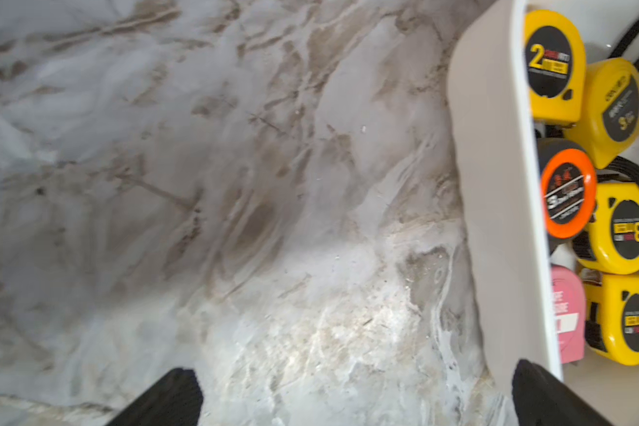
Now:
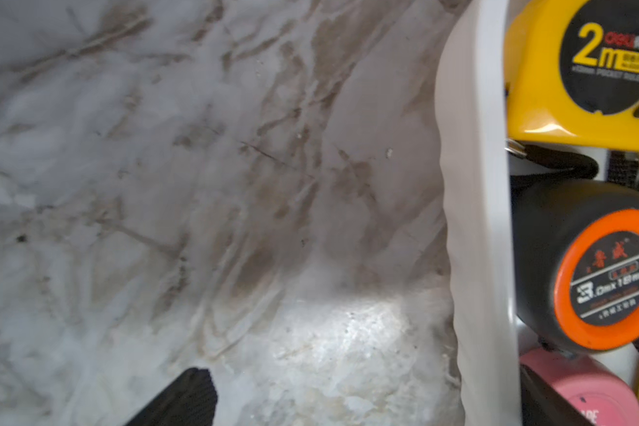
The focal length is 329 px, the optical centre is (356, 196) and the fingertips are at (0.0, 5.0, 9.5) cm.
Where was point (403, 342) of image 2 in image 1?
[376, 278]
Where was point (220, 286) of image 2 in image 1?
[229, 235]
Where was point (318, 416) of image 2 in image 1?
[310, 347]
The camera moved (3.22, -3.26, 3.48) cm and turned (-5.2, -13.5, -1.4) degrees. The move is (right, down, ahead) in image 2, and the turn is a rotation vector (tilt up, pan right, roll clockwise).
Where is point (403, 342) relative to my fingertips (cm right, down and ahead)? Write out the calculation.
Same point in image 1: (376, 278)
Lens distortion: small
With the camera's turn undone = (376, 278) rotated by (5.2, 13.5, 1.4) degrees = (454, 251)
Parallax in y = 251 - 342 = -91 px
Pixels from centre = 251 - 196 = 55 px
Depth = (focal length * move down - pixels from centre * move ahead) / parallax = (329 * (-3.26) - 55 * 3.48) / (-91) = (-1072.54 - 191.4) / (-91) = -1263.94 / (-91) = 13.9 cm
Right of the camera: about 2.0 cm
Down from the camera: about 5.7 cm
Offset = (right, down, depth) - fingertips = (2.0, 5.7, 13.9) - (0.0, 5.0, 9.5) = (2.0, 0.7, 4.4) cm
Between the fingers? no
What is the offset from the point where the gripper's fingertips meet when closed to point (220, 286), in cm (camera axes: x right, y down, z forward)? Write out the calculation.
Same point in image 1: (229, 235)
Lens distortion: small
With the camera's turn undone = (229, 235) rotated by (5.2, 13.5, 1.4) degrees = (312, 201)
Parallax in x = 312 - 220 = 92 px
Pixels from centre = 312 - 356 = -44 px
Depth = (focal length * move right - pixels from centre * move ahead) / parallax = (329 * 3.22 - (-44) * 3.48) / 92 = (1059.38 - (-153.12)) / 92 = 1212.5 / 92 = 13.2 cm
Right of the camera: about -5.5 cm
Down from the camera: about 3.4 cm
Offset = (right, down, depth) - fingertips = (-5.5, 3.4, 13.2) - (0.0, 5.0, 9.5) = (-5.5, -1.6, 3.7) cm
Between the fingers? no
